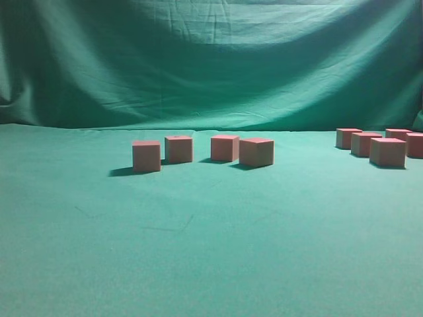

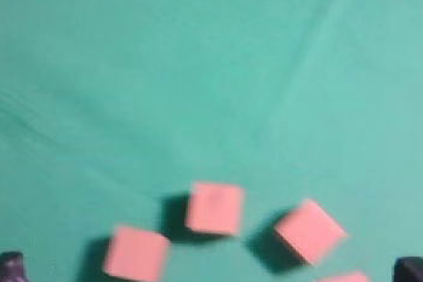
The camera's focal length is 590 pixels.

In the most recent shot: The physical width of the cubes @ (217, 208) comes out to 3.3 centimetres.
